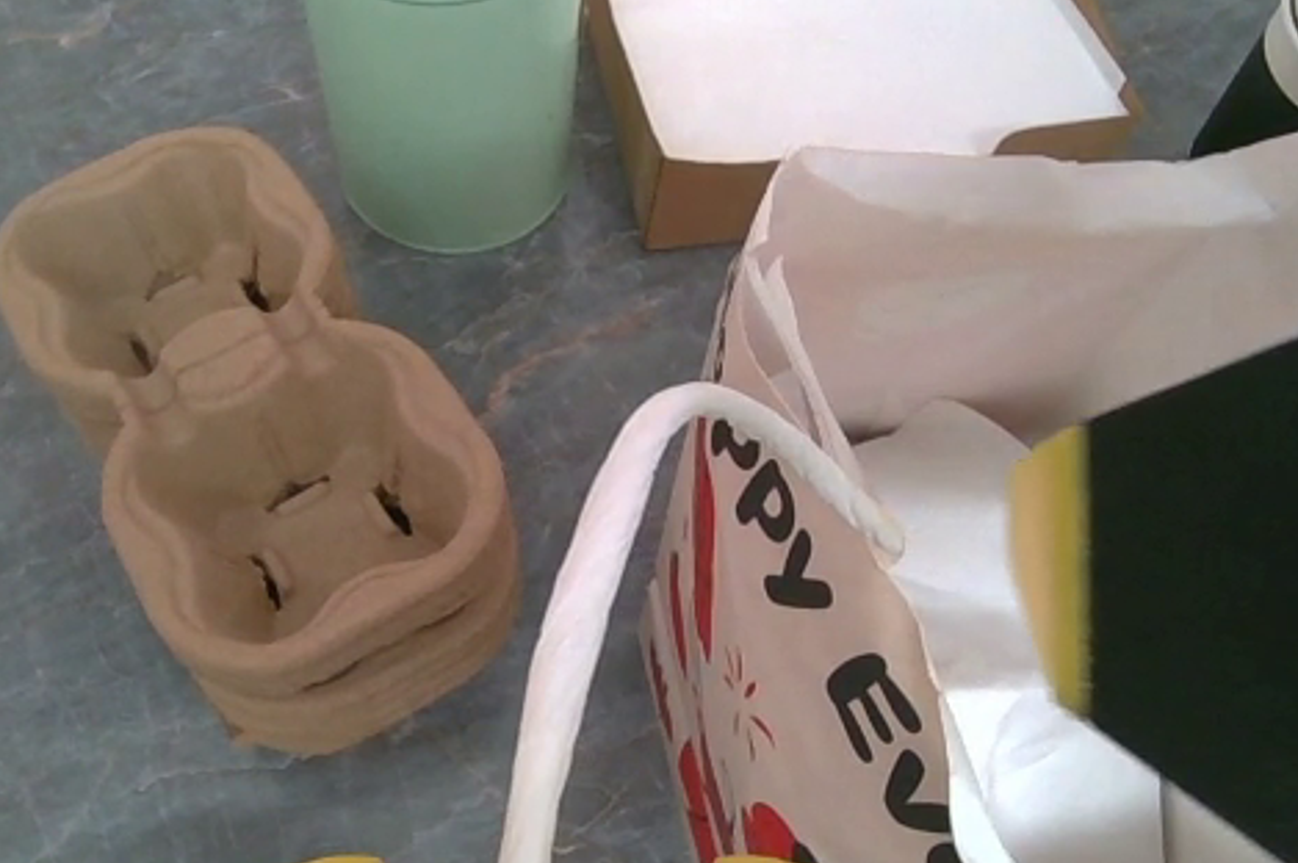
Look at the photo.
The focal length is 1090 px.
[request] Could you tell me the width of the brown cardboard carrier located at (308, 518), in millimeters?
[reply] about 103 millimeters
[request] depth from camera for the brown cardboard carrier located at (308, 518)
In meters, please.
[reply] about 0.347 meters
